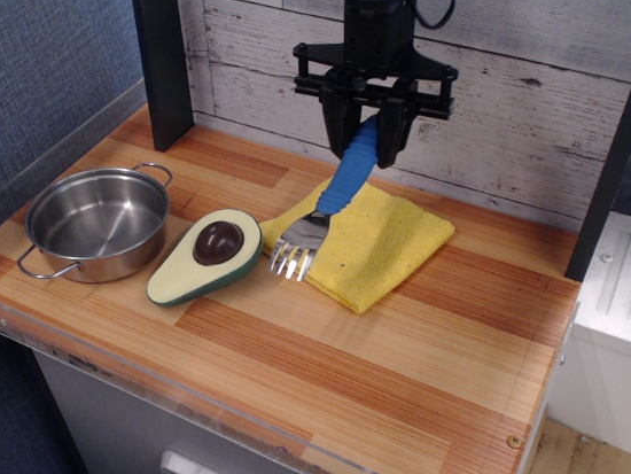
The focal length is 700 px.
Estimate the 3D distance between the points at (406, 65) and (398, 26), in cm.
2.3
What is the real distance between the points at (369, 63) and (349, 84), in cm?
3.0
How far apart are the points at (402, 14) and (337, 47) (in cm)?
4.9
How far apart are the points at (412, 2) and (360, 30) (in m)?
0.040
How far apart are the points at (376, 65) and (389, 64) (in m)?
0.007
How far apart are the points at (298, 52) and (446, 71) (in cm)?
9.2
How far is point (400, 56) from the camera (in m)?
0.418
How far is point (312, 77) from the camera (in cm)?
44.4
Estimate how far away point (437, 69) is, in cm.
40.5
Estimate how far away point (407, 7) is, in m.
0.404
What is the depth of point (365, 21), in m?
0.391
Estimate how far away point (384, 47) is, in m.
0.396
